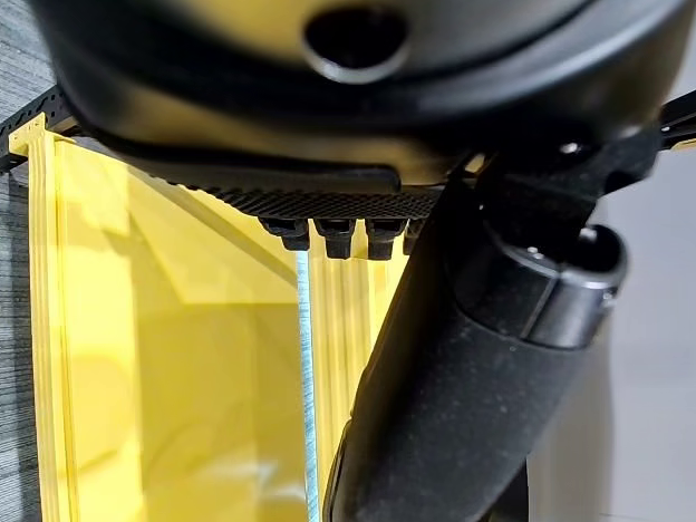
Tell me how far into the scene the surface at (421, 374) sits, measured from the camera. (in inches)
2.8 in, roughly.
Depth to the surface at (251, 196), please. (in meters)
I'd say 0.084 m.
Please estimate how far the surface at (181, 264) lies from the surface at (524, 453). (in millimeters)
roughly 565 mm
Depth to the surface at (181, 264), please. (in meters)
Roughly 0.548 m from the viewpoint.
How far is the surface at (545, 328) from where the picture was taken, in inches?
2.4 in.
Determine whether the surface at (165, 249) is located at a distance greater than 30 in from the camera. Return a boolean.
false
